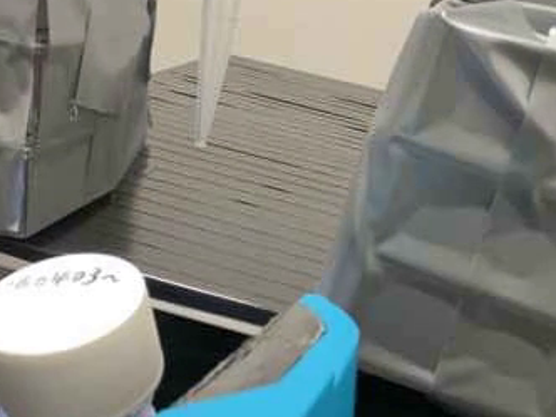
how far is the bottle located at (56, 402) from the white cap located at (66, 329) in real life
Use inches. 0.7
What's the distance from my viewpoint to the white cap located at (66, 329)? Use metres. 0.168
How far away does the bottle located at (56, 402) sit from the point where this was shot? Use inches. 6.6
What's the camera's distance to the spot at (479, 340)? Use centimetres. 21.8
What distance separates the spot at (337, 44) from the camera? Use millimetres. 710
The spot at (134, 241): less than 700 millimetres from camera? yes
